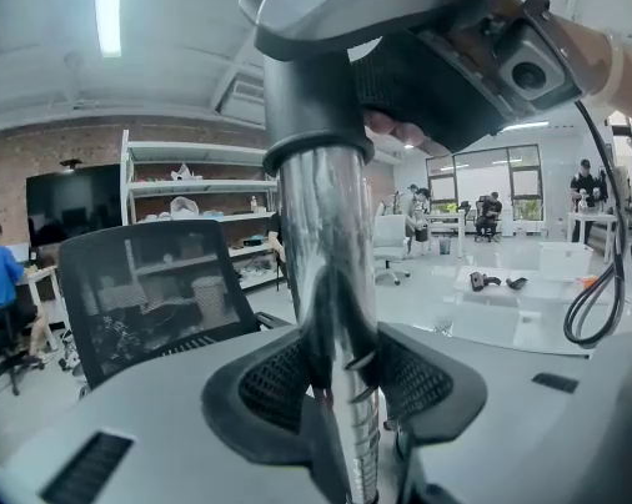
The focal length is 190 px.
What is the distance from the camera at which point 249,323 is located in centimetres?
57.7

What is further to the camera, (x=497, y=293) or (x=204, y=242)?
(x=497, y=293)

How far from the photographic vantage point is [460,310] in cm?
113.0

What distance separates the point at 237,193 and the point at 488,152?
6824 mm

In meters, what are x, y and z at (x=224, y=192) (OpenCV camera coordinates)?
(-1.427, -0.881, 2.737)

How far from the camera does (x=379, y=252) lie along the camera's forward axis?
2535mm

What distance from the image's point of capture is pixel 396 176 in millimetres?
5887

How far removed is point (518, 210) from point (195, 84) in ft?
26.427

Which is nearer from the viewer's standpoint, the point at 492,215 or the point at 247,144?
the point at 247,144

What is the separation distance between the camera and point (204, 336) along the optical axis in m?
0.506

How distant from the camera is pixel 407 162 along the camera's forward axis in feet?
18.062

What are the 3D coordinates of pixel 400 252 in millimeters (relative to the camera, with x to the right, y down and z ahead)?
(1133, 22, 2407)

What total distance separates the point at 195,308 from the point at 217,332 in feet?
0.310

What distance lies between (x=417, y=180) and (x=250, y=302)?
5.964 metres

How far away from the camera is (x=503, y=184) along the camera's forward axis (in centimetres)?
380.8

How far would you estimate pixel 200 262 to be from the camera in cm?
55.5

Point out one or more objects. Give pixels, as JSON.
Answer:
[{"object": "grey fitting", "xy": [314, 104]}, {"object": "shiny metal vacuum wand", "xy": [329, 292]}]

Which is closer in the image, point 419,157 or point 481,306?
point 481,306
